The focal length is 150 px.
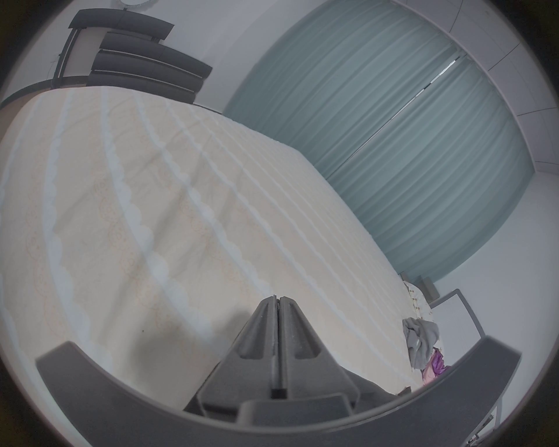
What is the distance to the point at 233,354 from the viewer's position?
0.157 feet

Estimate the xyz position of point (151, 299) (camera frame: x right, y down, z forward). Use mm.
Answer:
(-94, 56, 83)

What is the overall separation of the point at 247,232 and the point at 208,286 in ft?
0.297

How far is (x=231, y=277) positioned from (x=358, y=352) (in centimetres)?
24.5

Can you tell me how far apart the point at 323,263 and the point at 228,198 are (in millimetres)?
209

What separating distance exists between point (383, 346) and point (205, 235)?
0.429 meters

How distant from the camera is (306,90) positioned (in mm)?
1228

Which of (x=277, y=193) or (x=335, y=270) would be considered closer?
(x=335, y=270)

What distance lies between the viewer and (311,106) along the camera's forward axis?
126.7cm

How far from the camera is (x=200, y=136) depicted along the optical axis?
26.8cm

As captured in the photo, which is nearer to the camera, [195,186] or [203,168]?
[195,186]

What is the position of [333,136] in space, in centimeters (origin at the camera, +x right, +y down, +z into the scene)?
(52.4, -83.2, 127.7)

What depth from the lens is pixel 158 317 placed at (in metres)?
0.080

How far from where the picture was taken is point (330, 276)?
0.274m

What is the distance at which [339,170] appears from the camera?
134.2 cm

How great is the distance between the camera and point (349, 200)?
138.3cm

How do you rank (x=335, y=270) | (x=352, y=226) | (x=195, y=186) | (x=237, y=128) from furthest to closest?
(x=352, y=226)
(x=237, y=128)
(x=335, y=270)
(x=195, y=186)

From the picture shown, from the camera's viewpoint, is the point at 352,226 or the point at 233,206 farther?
the point at 352,226

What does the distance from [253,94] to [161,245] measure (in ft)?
6.910

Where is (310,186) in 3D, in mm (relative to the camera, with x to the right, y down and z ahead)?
(131, -153, 612)

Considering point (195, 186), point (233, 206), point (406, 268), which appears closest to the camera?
point (195, 186)

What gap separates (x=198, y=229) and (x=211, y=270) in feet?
0.154

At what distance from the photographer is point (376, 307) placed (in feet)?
1.109
